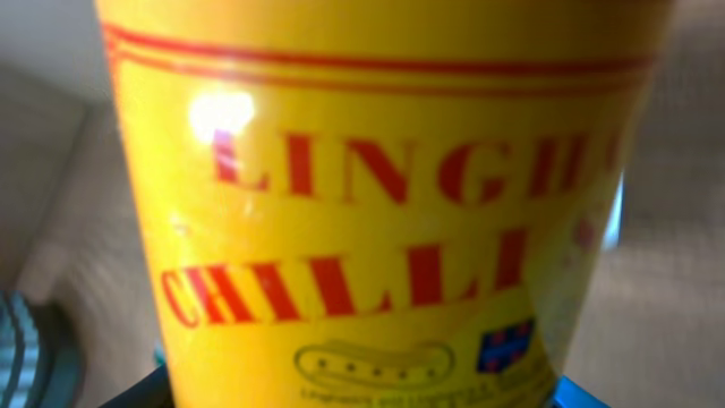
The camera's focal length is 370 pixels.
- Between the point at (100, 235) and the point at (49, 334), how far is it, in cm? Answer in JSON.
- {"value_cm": 14.1}
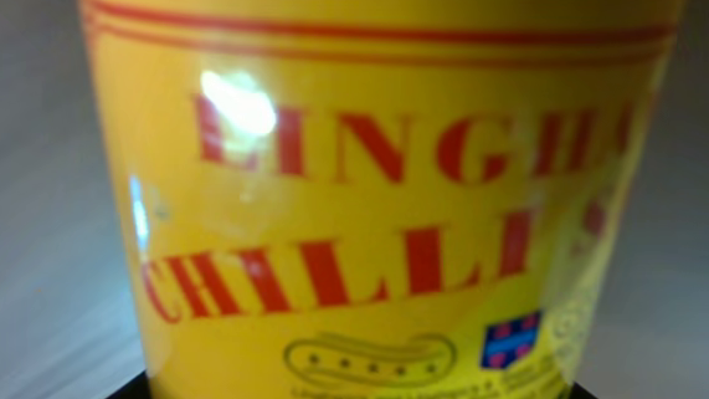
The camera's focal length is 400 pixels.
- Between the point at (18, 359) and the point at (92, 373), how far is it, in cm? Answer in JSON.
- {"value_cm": 5.4}
